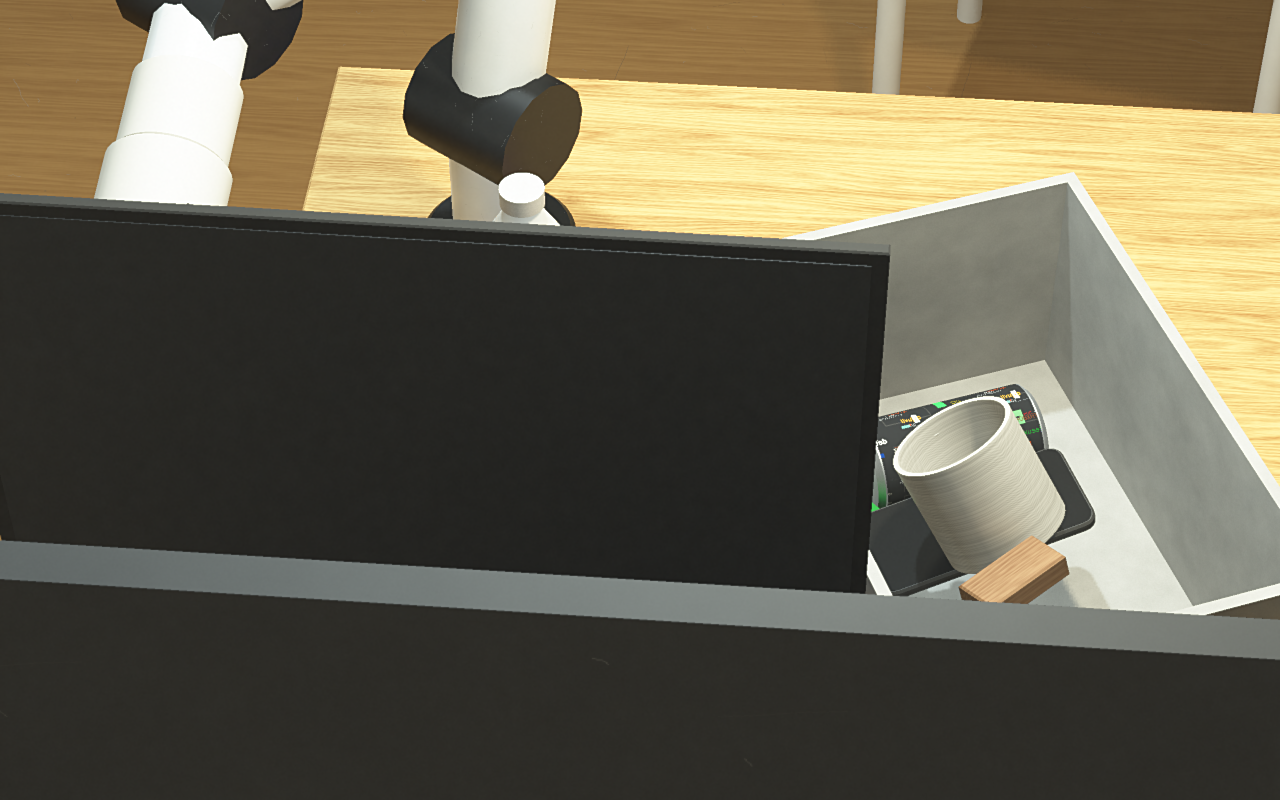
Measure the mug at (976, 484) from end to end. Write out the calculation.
Physical size ≈ 7.8 cm
Endpoints: (923, 515), (1035, 452)
Size in pixels = √((1035 - 923)² + (515 - 452)²) = 129 px
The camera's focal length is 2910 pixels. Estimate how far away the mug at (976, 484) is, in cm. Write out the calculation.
Depth = focal length × physical size / size in pixels = 2910 × 7.8 / 129 = 176.0 cm
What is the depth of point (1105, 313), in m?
1.934
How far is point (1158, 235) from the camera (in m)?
2.160
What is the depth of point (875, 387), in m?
1.547
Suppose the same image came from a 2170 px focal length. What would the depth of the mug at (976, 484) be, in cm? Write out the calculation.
Depth = focal length × physical size / size in pixels = 2170 × 7.8 / 129 = 131.2 cm
